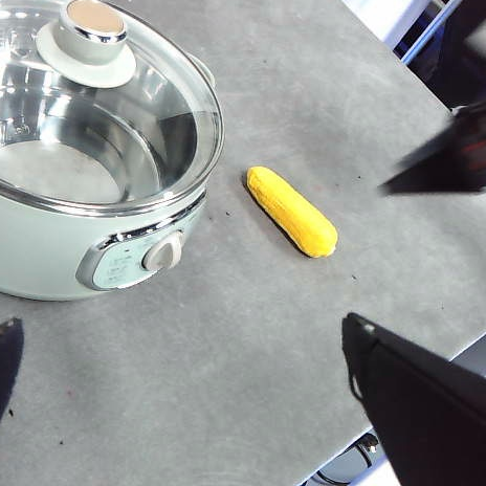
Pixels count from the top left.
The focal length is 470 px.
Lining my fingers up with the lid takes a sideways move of 11.4 cm to the left.
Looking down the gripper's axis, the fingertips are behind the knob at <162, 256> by 22.1 cm.
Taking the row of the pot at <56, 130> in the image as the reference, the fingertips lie below it.
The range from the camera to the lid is 45.9 cm.
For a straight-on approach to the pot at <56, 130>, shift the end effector 12.8 cm to the left and 0.3 cm up.
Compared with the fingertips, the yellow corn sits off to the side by 13.3 cm to the right.
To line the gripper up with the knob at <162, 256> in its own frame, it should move 1.6 cm to the left and 7.1 cm down.
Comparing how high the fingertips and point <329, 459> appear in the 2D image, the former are higher.
